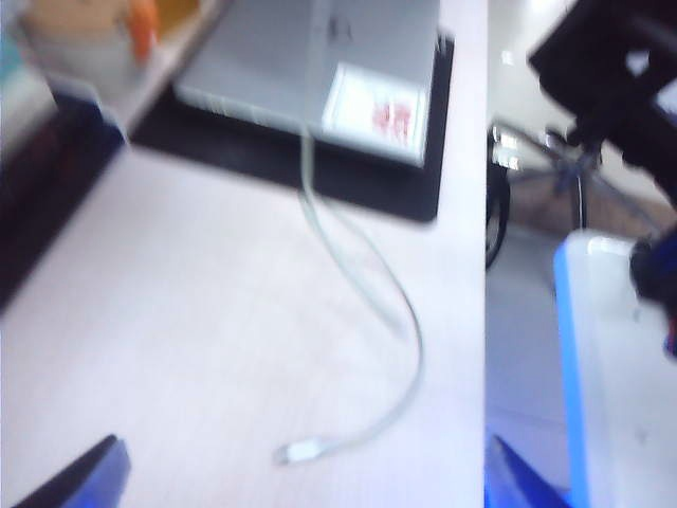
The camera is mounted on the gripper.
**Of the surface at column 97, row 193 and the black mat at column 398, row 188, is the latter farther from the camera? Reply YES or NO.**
YES

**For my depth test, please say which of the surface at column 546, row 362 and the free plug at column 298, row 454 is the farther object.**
The surface at column 546, row 362

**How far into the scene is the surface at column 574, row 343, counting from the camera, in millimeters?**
377 millimeters

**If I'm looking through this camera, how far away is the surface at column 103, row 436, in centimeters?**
27.6 centimeters

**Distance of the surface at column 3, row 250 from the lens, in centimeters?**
29.8 centimeters

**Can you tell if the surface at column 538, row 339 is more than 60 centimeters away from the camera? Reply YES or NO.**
YES

